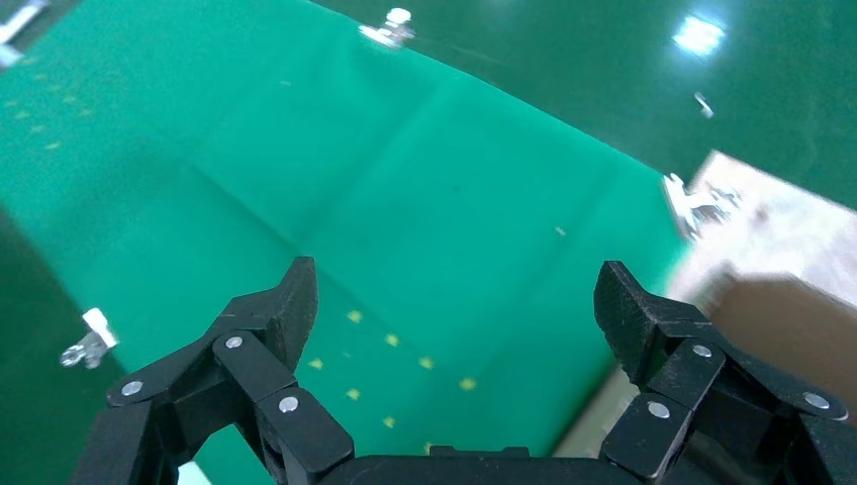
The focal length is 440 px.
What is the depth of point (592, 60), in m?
0.538
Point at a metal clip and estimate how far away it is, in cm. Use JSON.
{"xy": [90, 349], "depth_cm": 64.5}
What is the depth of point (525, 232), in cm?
50.8
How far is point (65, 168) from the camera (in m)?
0.760
